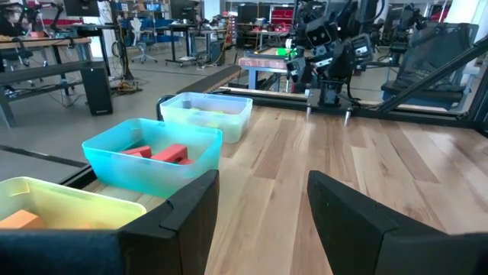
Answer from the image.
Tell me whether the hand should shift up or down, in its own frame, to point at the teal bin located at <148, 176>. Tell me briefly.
It's down.
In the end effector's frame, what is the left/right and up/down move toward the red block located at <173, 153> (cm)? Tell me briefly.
Shift 13.1 centimetres left and 10.6 centimetres down.
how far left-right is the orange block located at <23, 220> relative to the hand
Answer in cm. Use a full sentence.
For the fingers to line up with the orange block located at <23, 220>, the hand should shift 25.3 centimetres left.
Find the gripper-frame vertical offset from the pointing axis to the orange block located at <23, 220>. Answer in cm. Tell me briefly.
Go 11.8 centimetres down.
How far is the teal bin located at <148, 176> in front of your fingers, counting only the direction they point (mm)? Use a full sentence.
The axial distance from the jaws to the teal bin located at <148, 176> is 203 millimetres.
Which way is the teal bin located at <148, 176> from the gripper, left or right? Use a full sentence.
With the gripper as reference, the teal bin located at <148, 176> sits to the left.
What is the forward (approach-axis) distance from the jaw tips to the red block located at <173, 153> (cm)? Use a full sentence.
Along the gripper's pointing direction, the red block located at <173, 153> lies ahead of the fingertips by 28.0 centimetres.
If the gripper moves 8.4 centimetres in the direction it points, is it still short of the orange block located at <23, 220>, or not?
yes
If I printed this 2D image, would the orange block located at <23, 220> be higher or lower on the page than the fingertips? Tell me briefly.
The orange block located at <23, 220> is lower in the 2D image.
